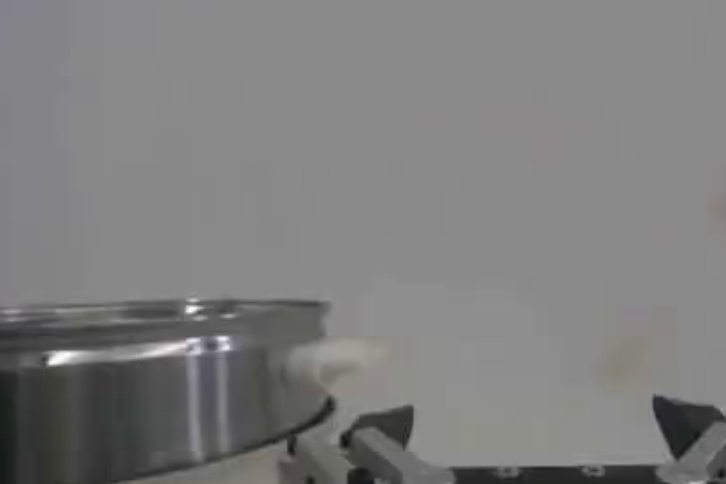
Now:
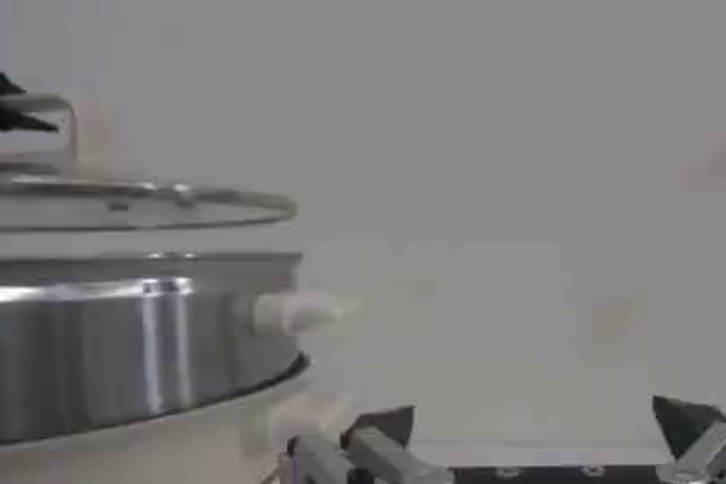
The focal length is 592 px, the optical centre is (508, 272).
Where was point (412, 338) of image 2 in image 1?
[431, 374]
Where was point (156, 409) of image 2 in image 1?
[197, 457]
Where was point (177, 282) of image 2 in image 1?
[218, 340]
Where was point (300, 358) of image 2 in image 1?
[329, 402]
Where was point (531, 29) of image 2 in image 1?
[546, 78]
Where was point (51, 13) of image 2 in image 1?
[98, 69]
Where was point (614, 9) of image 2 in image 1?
[626, 58]
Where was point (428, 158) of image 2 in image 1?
[448, 200]
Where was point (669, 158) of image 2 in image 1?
[680, 199]
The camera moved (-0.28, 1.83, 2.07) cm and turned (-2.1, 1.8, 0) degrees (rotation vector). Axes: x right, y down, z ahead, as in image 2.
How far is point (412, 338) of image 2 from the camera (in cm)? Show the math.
Match in image 1: (431, 374)
Lens distortion: small
Without the rotation = (431, 374) rotated by (2.1, -1.8, 0) degrees = (412, 352)
Disparity in y = 352 - 338 = 14 px
Pixels from centre = 352 - 272 = 80 px
Depth = (focal length * move down - pixels from centre * move ahead) / disparity = (592 * 1.83 - 80 * 2.07) / 14 = (1083.36 - 165.6) / 14 = 917.76 / 14 = 65.6 cm
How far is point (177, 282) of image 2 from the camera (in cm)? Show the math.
Match in image 1: (218, 340)
Lens distortion: small
Without the rotation = (218, 340) rotated by (2.1, -1.8, 0) degrees = (196, 319)
Disparity in y = 319 - 282 = 37 px
Pixels from centre = 319 - 272 = 47 px
Depth = (focal length * move down - pixels from centre * move ahead) / disparity = (592 * 1.83 - 47 * 2.07) / 37 = (1083.36 - 97.29) / 37 = 986.07 / 37 = 26.7 cm
